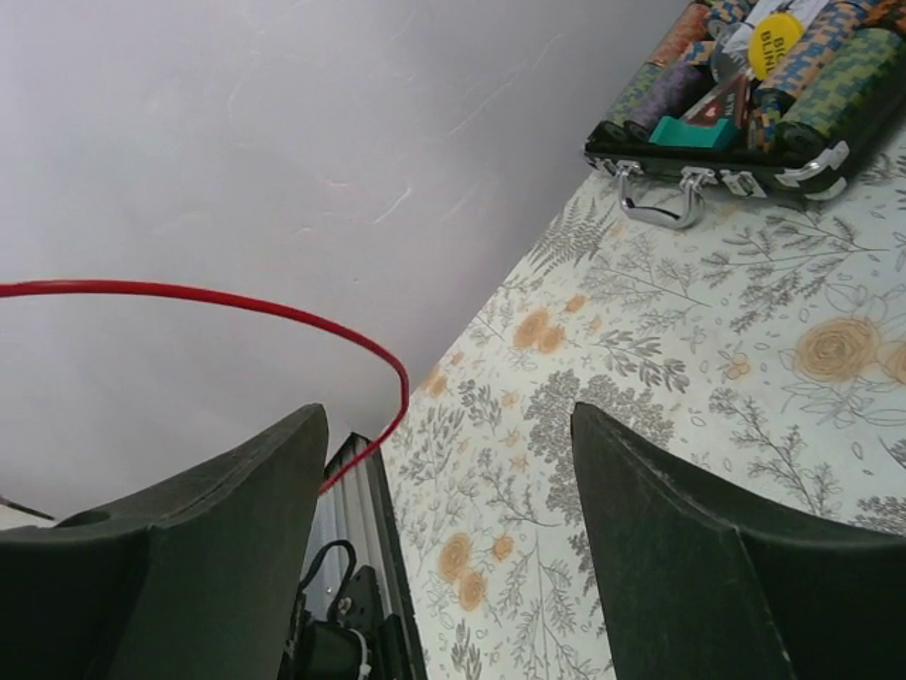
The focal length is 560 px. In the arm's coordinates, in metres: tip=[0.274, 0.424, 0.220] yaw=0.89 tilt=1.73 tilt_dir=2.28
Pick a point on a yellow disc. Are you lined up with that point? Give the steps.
Yellow disc: pixel (779, 31)
Spot straight below the gripper: (811, 654)
Offset right in the image ~ 0.199 m, ignoring height (the point only appears left of the landing spot because of the viewpoint)
Offset up in the image ~ 0.359 m
Image right, in the arm's axes = (cos(yaw), sin(yaw)) = (cos(0.89), sin(0.89)) = (0.629, 0.777)
Image up, in the arm's axes = (-sin(yaw), cos(yaw)) = (-0.777, 0.629)
Move = offset right * image right + offset up * image up = 0.199 * (0.629, 0.777) + 0.359 * (-0.777, 0.629) = (-0.154, 0.380) m
Goal = tip + move = (0.274, 0.424) + (-0.154, 0.380) = (0.120, 0.804) m
Distance to move = sqrt((-0.154)**2 + 0.380**2) = 0.410 m
Lined up (within 0.02 m)? 0.410 >= 0.02, so no
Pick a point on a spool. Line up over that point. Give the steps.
Spool: pixel (872, 53)
Spot straight below the gripper: (811, 654)
Offset right in the image ~ 0.202 m
Offset up in the image ~ 0.253 m
Image right, in the arm's axes = (cos(yaw), sin(yaw)) = (cos(0.89), sin(0.89)) = (0.629, 0.777)
Image up, in the arm's axes = (-sin(yaw), cos(yaw)) = (-0.777, 0.629)
Move = offset right * image right + offset up * image up = 0.202 * (0.629, 0.777) + 0.253 * (-0.777, 0.629) = (-0.070, 0.316) m
Goal = tip + move = (0.274, 0.424) + (-0.070, 0.316) = (0.204, 0.740) m
Distance to move = sqrt((-0.070)**2 + 0.316**2) = 0.324 m
Lined up to begin with (within 0.02 m)? 0.324 >= 0.02, so no
